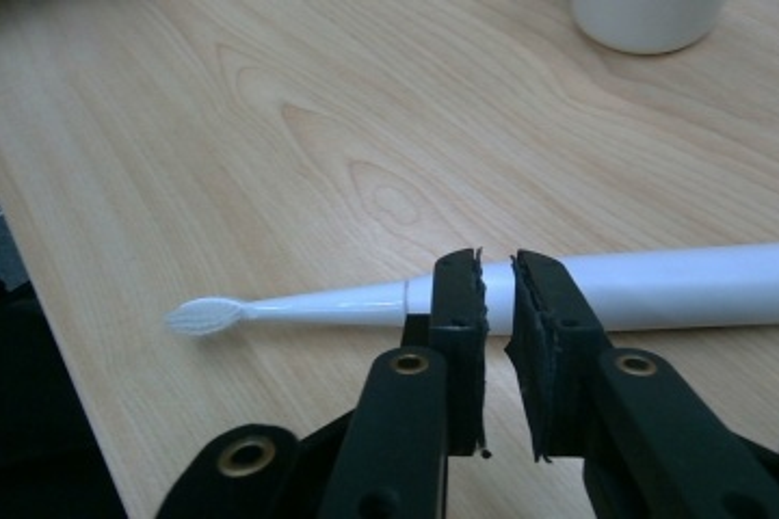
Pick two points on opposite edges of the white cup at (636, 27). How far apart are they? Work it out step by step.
Physical span ≈ 5.8 cm
Edges: (581, 27), (710, 27)
Apparent span = 710 − 581 = 129 px
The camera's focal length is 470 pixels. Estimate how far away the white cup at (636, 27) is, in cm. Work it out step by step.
Distance = focal length × physical span ÷ apparent span = 470 × 5.8 ÷ 129 = 21.1 cm
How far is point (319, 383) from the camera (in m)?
0.157
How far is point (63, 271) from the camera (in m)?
0.191
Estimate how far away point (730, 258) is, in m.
0.144
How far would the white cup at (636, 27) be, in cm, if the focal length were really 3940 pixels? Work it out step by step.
Distance = focal length × physical span ÷ apparent span = 3940 × 5.8 ÷ 129 = 177.1 cm
